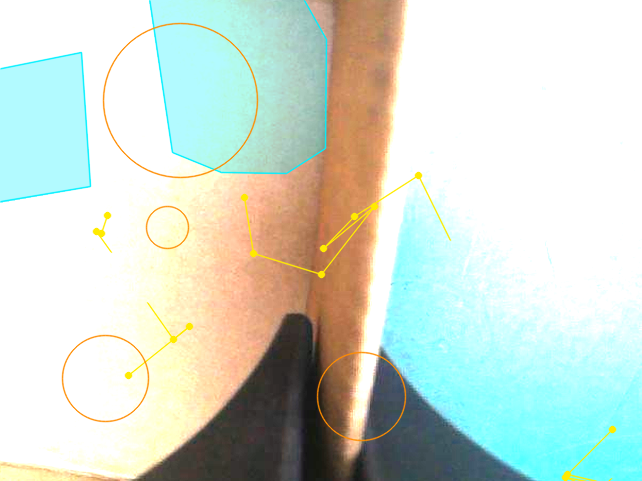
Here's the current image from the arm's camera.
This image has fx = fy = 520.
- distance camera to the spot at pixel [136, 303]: 6.9 inches
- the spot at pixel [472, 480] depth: 2.5 inches
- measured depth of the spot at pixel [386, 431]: 3.0 inches
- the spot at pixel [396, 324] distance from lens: 7.4 inches
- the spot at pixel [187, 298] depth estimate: 6.8 inches
